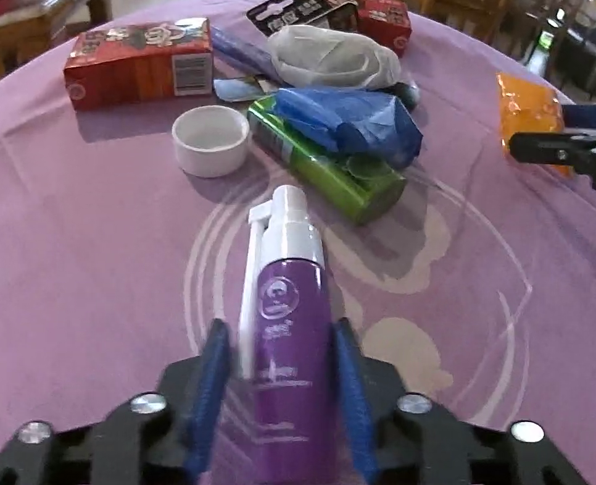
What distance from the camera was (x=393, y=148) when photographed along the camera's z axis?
166mm

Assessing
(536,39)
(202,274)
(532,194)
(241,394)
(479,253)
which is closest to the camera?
(241,394)

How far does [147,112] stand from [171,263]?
10.8 centimetres

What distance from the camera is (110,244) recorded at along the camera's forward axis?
0.487ft

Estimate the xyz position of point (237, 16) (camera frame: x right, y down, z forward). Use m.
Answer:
(-0.052, -0.204, 0.300)

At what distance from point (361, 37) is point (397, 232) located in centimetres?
11.5

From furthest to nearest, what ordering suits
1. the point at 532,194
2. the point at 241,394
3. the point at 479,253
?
1. the point at 532,194
2. the point at 479,253
3. the point at 241,394

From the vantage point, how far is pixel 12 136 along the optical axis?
18.2cm

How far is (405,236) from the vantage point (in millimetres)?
172

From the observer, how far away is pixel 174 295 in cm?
13.9

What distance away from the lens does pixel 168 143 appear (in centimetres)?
18.9

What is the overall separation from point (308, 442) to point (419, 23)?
0.409m

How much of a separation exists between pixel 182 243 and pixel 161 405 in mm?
89

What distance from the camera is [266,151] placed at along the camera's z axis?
0.192 m

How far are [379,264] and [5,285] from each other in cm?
16.3

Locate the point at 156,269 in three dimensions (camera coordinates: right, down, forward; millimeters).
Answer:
(-57, 11, 145)

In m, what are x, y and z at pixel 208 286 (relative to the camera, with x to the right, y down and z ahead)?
(-0.035, 0.017, 0.144)

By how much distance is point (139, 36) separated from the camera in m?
0.189

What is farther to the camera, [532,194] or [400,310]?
[532,194]

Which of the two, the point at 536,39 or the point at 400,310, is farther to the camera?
the point at 536,39

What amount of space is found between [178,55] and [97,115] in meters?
0.063

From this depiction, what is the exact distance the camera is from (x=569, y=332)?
0.494ft

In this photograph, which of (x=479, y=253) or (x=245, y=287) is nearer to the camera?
(x=245, y=287)
